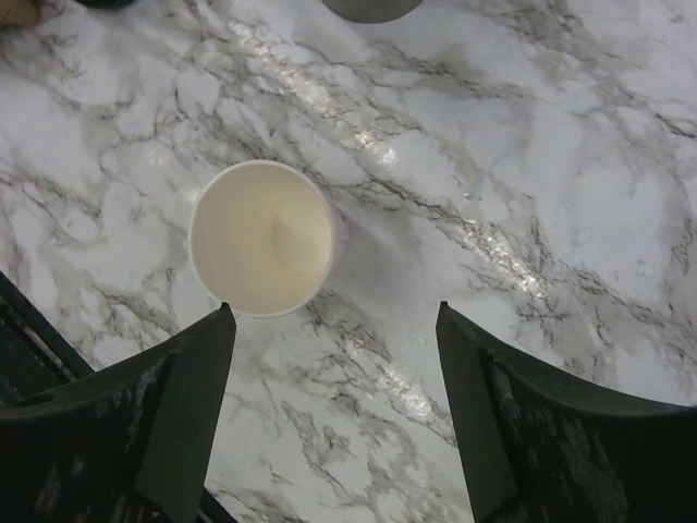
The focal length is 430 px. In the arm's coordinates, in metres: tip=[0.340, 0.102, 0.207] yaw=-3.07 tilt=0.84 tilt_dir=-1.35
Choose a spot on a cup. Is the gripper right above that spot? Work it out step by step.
Cup: at (267, 236)
Where the gripper would land: (384, 277)
Error right in the image ≈ -0.096 m
Error up in the image ≈ 0.033 m
Image right, in the arm's axes = (cos(yaw), sin(yaw)) = (cos(-3.07), sin(-3.07)) = (-0.997, -0.072)
Image up, in the arm's axes = (-sin(yaw), cos(yaw)) = (0.072, -0.997)
Move = error right × image right + error up × image up = -0.096 × (-0.997, -0.072) + 0.033 × (0.072, -0.997) = (0.098, -0.026) m
Target = tip + move = (0.340, 0.102) + (0.098, -0.026) = (0.438, 0.076) m
Length of the move = √(0.098² + (-0.026)²) = 0.101 m
Lined up (within 0.02 m)? 0.101 ≥ 0.02, so no
